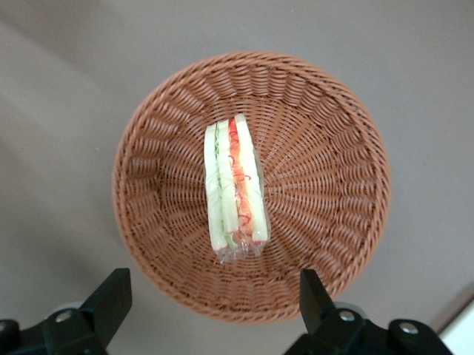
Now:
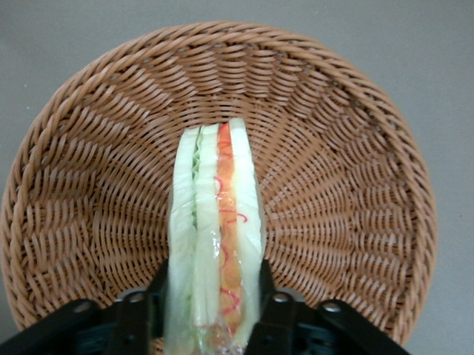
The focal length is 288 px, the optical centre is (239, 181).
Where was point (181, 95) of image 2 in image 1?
[209, 101]
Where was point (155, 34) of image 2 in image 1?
[190, 67]
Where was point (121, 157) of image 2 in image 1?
[175, 147]
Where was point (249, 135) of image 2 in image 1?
[257, 123]
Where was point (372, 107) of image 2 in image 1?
[336, 96]
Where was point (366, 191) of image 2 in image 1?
[344, 153]
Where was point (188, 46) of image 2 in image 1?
[211, 72]
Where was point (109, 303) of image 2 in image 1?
[178, 243]
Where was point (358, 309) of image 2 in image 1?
[345, 235]
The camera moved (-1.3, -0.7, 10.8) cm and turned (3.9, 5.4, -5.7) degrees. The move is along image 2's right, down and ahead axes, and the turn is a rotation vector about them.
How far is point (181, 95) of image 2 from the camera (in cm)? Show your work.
Same point in image 1: (209, 101)
Lens distortion: small
With the camera's turn undone = (209, 101) rotated by (-3.9, -5.4, 5.7) degrees = (189, 117)
Shift in y = 117 - 95 = 22 px
Pixels from centre = 117 - 181 = -64 px
Depth = (focal length · move down - pixels from centre · move ahead) / shift = (288 · (-0.7) - (-64) · 10.8) / 22 = (-201.6 - (-691.2)) / 22 = 489.6 / 22 = 22.3 cm
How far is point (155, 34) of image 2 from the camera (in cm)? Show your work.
Same point in image 1: (190, 67)
Lens distortion: small
With the camera's turn undone = (190, 67) rotated by (-3.9, -5.4, 5.7) degrees = (174, 82)
Shift in y = 82 - 34 = 48 px
Pixels from centre = 82 - 181 = -99 px
Depth = (focal length · move down - pixels from centre · move ahead) / shift = (288 · (-0.7) - (-99) · 10.8) / 48 = (-201.6 - (-1069.2)) / 48 = 867.6 / 48 = 18.1 cm
